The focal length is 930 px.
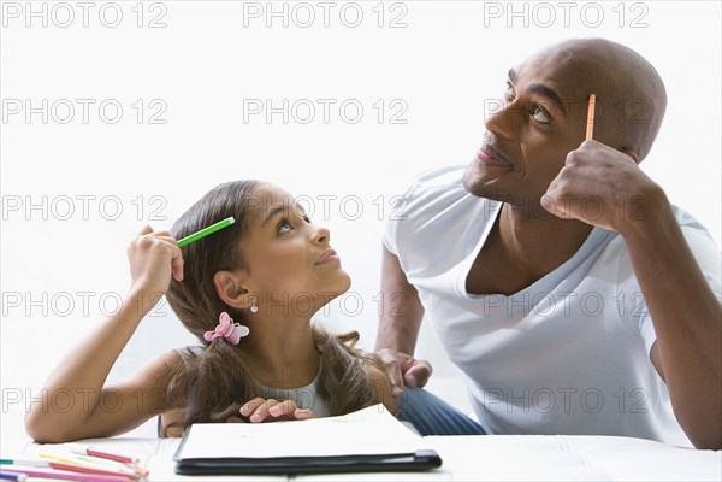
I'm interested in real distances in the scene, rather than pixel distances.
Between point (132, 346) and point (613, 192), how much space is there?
3.33 feet

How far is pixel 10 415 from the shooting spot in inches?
76.2

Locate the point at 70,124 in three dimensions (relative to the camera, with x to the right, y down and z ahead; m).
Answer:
(-0.57, -0.23, 1.82)

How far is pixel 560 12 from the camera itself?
196 centimetres

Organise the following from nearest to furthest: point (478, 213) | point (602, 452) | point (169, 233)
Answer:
point (602, 452)
point (169, 233)
point (478, 213)

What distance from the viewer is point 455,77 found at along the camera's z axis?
1.93 metres

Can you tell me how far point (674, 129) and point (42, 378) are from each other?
142cm

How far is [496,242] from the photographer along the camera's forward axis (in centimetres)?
154

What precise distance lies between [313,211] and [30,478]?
109 centimetres

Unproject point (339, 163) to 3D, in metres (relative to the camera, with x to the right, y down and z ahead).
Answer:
(-0.04, -0.16, 1.92)

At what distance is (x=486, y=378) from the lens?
1.51 meters

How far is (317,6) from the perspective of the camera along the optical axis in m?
1.90

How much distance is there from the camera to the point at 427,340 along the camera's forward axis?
2.00 metres

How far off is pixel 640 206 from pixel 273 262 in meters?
0.50

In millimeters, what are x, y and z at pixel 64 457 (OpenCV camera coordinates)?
(-297, 216, 930)

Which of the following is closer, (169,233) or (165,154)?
(169,233)

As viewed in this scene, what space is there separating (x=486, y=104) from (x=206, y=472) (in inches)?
47.7

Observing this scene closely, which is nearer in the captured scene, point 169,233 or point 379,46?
point 169,233

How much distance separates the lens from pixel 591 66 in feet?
4.64

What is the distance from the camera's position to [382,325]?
1.65 m

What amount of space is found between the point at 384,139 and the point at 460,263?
48 centimetres

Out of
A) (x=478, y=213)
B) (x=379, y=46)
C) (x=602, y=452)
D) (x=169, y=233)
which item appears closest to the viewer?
(x=602, y=452)

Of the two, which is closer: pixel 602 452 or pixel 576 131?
pixel 602 452
